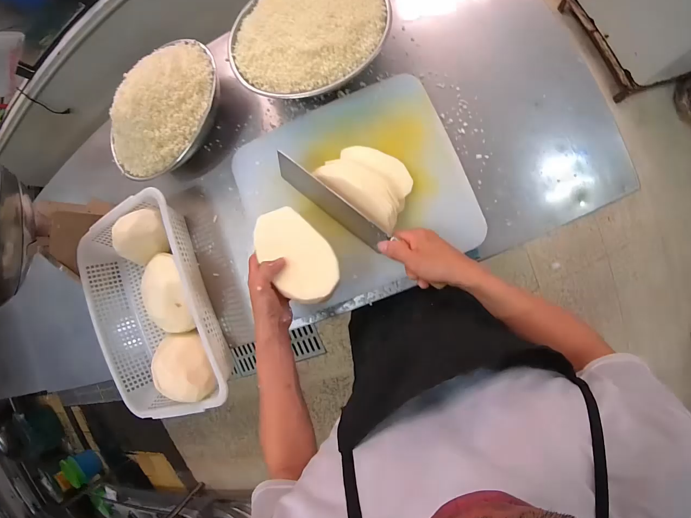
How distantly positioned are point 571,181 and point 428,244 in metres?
0.343

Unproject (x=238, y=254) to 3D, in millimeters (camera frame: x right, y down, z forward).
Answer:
(-220, -6, 661)

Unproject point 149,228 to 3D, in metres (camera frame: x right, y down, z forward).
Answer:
(-0.403, -0.053, 0.601)

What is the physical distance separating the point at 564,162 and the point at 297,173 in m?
0.499

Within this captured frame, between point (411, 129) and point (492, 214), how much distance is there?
20.9cm

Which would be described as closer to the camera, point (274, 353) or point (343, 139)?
point (274, 353)

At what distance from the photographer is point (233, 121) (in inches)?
25.75

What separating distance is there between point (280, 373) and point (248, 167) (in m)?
0.380

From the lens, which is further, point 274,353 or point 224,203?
point 224,203

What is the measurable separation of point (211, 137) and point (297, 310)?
1.375 feet

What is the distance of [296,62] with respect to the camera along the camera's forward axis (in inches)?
18.91

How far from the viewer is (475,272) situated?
16.50 inches

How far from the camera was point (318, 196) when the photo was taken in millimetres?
564

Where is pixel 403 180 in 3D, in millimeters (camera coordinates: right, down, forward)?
(91, -126, 520)

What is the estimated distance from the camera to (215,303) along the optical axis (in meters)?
0.685

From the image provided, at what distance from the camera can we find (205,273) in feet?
2.248

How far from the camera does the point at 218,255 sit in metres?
0.675

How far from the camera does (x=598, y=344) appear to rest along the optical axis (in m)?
0.320

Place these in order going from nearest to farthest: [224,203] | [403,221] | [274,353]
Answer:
[274,353] < [403,221] < [224,203]

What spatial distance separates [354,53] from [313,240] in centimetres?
31.2

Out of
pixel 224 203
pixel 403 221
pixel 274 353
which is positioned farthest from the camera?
pixel 224 203

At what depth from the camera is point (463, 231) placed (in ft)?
1.749
